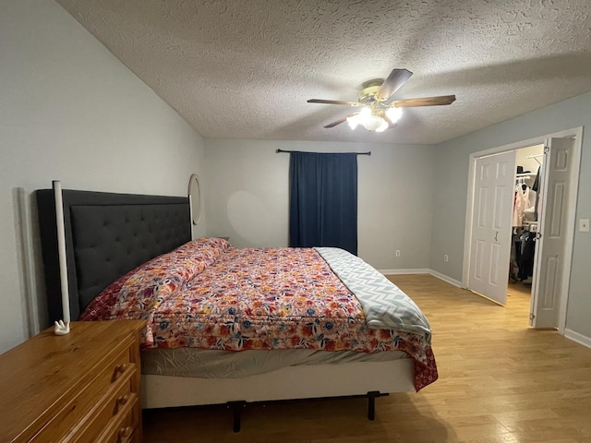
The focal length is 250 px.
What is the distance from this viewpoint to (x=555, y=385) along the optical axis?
5.90ft

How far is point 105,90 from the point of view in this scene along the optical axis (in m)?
1.66

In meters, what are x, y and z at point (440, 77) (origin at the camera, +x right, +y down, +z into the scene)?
(1.18, -1.17, 2.03)

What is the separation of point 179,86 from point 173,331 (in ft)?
6.61

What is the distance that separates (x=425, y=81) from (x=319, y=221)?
8.29ft

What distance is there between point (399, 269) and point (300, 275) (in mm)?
3092

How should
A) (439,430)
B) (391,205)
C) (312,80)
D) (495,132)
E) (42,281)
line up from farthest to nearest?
(391,205)
(495,132)
(312,80)
(439,430)
(42,281)

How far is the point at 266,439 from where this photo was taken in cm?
139

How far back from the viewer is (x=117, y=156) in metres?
1.80

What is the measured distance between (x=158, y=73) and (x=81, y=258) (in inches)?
60.0

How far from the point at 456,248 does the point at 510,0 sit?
3.41 metres

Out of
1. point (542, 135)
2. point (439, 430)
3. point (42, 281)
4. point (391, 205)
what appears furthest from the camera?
point (391, 205)

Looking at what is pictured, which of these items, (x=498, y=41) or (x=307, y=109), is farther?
(x=307, y=109)

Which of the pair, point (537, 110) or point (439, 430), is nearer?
point (439, 430)

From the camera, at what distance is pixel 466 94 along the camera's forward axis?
234 centimetres

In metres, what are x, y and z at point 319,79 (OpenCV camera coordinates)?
(0.20, -1.18, 2.07)

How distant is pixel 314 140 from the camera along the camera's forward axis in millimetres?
4102

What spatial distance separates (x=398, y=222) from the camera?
14.6 ft

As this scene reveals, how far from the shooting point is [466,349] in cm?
223

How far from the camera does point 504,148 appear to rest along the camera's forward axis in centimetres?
310

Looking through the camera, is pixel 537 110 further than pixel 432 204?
No

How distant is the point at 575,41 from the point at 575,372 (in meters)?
2.37

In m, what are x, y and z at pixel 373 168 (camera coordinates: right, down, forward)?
(1.35, -0.92, 4.32)
